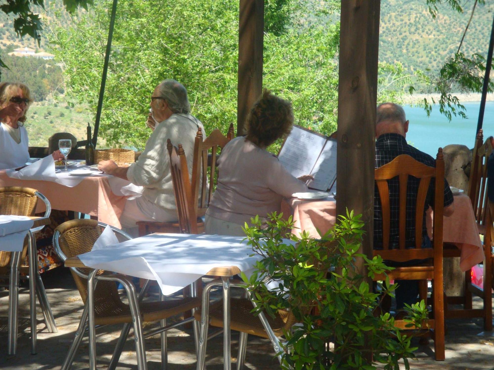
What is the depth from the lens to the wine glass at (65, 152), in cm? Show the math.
Edges: (65, 139), (65, 170)
Physical size parallel to the image plane: about 21.3 cm
Size in the image = 170 - 139 = 31 px
Focal length: about 1190 px
Depth = focal length * physical size / size in the image = 1190 * 21.3 / 31 = 817.6 cm
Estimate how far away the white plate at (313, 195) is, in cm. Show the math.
Edges: (292, 194), (330, 194)
Physical size parallel to the image plane: about 19.6 cm
Size in the image = 330 - 292 = 38 px
Depth = focal length * physical size / size in the image = 1190 * 19.6 / 38 = 613.8 cm
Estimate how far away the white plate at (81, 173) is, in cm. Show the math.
Edges: (69, 172), (93, 172)
Physical size parallel to the image plane: about 16.2 cm
Size in the image = 93 - 69 = 24 px
Depth = focal length * physical size / size in the image = 1190 * 16.2 / 24 = 803.2 cm
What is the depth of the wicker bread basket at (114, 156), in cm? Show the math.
Edges: (94, 157), (135, 157)
Physical size parallel to the image plane: about 29.9 cm
Size in the image = 135 - 94 = 41 px
Depth = focal length * physical size / size in the image = 1190 * 29.9 / 41 = 867.8 cm
